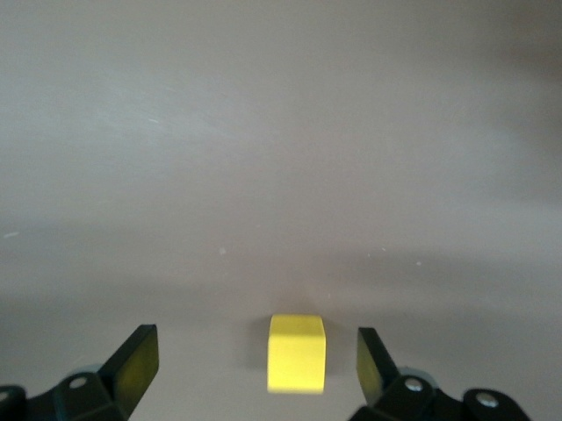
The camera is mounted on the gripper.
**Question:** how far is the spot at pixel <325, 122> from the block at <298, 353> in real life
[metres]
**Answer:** around 0.211 metres

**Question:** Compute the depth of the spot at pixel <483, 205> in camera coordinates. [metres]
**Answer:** around 0.318 metres

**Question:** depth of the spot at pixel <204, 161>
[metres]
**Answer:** around 0.327 metres

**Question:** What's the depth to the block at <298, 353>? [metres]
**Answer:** around 0.295 metres

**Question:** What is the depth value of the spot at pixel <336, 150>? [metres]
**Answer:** around 0.319 metres

